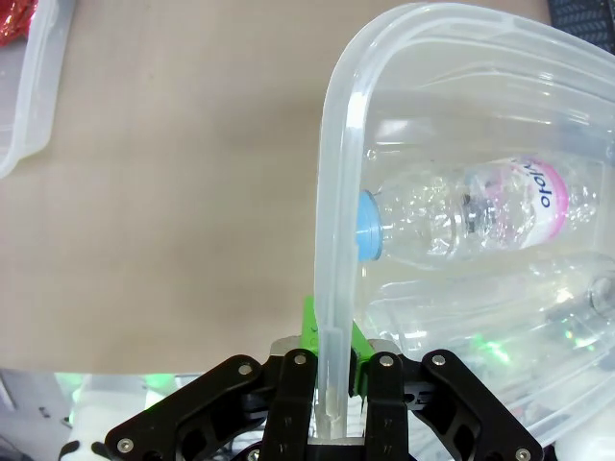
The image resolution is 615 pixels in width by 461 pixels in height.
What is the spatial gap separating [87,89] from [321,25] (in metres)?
0.251

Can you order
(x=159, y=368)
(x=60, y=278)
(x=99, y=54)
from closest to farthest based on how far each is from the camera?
(x=99, y=54) < (x=60, y=278) < (x=159, y=368)

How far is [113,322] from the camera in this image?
13.88 inches

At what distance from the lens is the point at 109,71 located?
28.4 cm

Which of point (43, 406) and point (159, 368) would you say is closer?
point (159, 368)

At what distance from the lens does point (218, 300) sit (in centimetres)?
37.5

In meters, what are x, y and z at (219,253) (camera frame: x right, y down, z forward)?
(-0.093, 0.019, 0.361)

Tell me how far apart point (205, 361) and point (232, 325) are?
62mm

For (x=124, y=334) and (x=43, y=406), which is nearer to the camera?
(x=124, y=334)

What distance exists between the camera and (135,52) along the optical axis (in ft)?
0.936

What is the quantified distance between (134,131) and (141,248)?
12.2 cm

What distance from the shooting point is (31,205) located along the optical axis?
296mm

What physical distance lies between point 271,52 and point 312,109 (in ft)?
0.241

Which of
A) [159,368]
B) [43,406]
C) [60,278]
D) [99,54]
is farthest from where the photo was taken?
[43,406]

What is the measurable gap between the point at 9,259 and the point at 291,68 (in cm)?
39.2

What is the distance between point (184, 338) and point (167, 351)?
30 millimetres

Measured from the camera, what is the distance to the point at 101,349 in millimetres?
357

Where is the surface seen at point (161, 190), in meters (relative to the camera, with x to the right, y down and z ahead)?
(-0.147, -0.045, 0.330)

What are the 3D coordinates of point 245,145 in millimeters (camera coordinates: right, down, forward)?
(-62, -90, 338)

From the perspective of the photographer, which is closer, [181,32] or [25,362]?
[181,32]

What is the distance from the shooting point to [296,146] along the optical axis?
35.0cm

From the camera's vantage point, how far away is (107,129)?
300 mm

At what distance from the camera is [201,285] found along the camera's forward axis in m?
0.366
